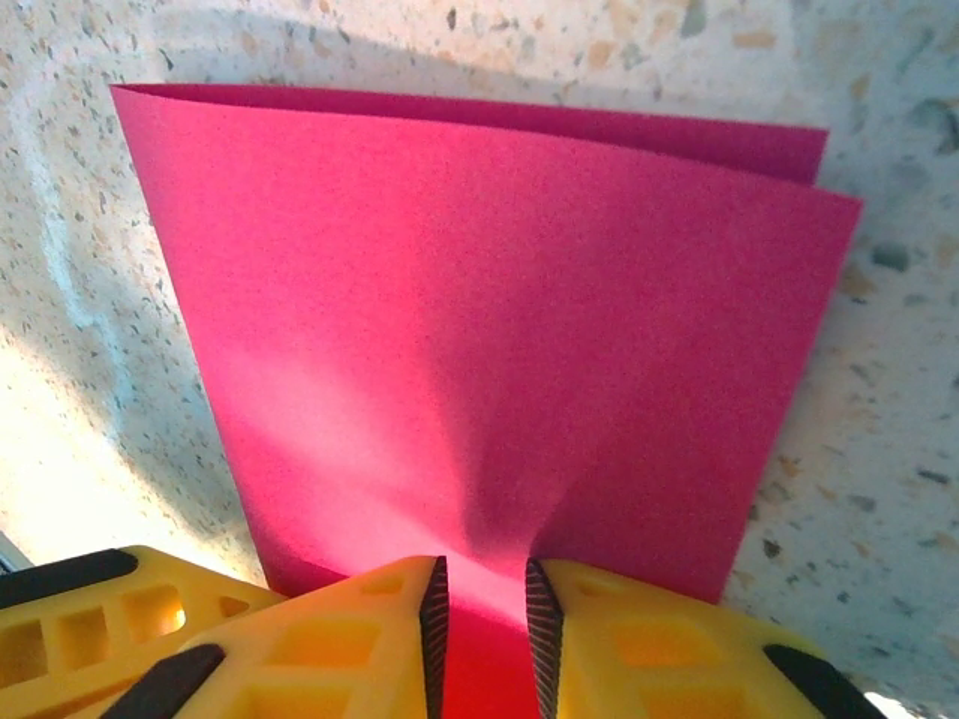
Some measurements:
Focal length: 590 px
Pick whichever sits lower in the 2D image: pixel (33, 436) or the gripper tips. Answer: the gripper tips
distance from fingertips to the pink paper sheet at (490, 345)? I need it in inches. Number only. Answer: 1.6
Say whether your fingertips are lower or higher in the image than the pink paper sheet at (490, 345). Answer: lower
